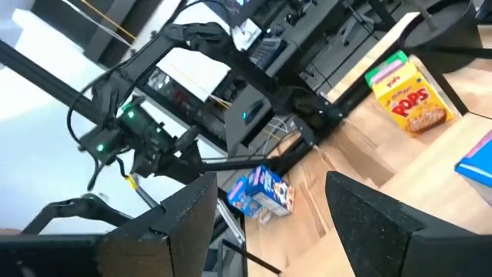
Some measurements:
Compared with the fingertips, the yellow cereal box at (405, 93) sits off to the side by 244 millimetres right.
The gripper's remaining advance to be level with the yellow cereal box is 314 millimetres.
